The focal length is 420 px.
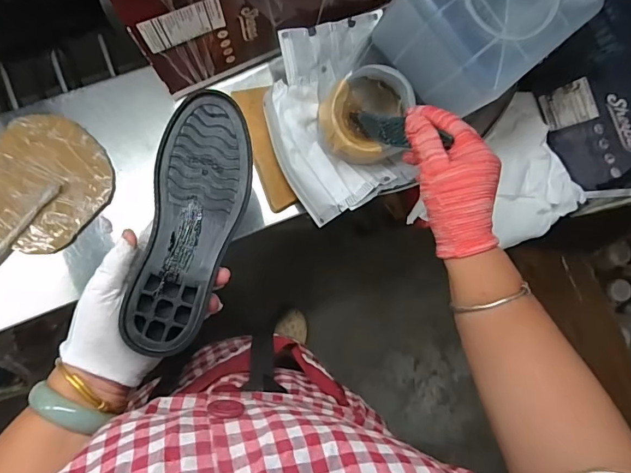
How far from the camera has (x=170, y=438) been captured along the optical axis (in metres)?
0.241

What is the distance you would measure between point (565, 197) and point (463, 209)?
26.7 centimetres

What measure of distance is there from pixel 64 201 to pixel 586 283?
0.986 metres

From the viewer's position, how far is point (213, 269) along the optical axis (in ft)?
1.120

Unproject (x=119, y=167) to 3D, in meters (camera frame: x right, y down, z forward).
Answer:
(-0.237, -0.084, 0.502)

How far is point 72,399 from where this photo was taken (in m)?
0.316

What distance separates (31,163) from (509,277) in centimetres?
52.3

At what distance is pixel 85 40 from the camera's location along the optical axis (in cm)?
54.6

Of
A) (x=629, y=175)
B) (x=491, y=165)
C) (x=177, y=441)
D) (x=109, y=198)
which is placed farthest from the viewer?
(x=109, y=198)

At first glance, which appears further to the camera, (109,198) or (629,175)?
(109,198)

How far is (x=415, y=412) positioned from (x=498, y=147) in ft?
3.251

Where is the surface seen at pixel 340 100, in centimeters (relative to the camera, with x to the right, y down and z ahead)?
(2.6, -14.9, 45.4)

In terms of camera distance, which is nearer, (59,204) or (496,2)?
(496,2)

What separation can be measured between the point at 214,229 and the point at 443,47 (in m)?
0.258

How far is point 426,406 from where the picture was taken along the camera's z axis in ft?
4.189

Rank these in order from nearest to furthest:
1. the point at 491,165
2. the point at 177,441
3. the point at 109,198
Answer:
the point at 177,441 < the point at 491,165 < the point at 109,198

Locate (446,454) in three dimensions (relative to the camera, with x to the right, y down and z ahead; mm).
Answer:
(374, 625, 1258)

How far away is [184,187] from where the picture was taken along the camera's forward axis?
35.0 cm

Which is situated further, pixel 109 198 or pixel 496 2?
pixel 109 198

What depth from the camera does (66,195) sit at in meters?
0.482

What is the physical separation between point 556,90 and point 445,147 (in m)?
0.231

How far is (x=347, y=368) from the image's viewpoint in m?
1.279

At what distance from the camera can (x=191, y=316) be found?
1.092ft
